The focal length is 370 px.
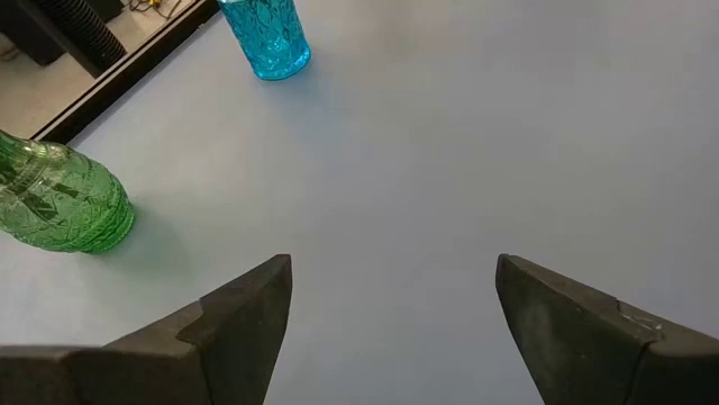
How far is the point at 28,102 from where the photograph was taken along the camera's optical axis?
76.04 inches

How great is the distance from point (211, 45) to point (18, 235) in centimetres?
27.2

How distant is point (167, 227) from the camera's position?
0.296 meters

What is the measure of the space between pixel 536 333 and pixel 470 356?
139 mm

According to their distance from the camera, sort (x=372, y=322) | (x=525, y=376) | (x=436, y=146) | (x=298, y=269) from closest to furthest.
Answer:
(x=525, y=376) → (x=372, y=322) → (x=298, y=269) → (x=436, y=146)

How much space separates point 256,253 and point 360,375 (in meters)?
0.114

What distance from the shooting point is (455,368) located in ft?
0.689

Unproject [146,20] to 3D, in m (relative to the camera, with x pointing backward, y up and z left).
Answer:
(-2.156, 1.107, 1.295)

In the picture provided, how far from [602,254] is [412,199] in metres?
0.126

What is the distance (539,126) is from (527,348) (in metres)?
0.234

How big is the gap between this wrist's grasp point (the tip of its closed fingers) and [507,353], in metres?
0.140

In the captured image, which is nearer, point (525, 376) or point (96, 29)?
point (525, 376)

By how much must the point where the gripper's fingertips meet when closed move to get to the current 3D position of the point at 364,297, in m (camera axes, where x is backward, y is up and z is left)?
(-0.130, -0.041, 0.009)

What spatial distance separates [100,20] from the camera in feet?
3.523

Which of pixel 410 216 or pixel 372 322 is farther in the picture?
pixel 410 216

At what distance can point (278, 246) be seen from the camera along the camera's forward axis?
27.0 cm

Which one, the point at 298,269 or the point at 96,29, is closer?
the point at 298,269

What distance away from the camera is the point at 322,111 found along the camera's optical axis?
330 millimetres

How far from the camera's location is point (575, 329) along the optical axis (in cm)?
7.3

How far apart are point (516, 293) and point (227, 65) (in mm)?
389

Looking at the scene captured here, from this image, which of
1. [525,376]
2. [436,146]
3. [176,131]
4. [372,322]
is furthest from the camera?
[176,131]

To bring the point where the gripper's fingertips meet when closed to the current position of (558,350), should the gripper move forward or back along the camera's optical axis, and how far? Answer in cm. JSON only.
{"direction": "back", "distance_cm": 3.1}

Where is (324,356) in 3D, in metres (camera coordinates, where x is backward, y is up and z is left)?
(-0.226, -0.093, 0.024)

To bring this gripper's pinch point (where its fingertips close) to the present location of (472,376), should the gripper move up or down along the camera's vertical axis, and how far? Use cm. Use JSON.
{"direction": "down", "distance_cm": 7.8}

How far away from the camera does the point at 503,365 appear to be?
20.7 cm

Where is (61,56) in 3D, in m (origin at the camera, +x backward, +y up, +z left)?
(-2.106, 0.871, 1.764)

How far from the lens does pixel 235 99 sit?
36.0cm
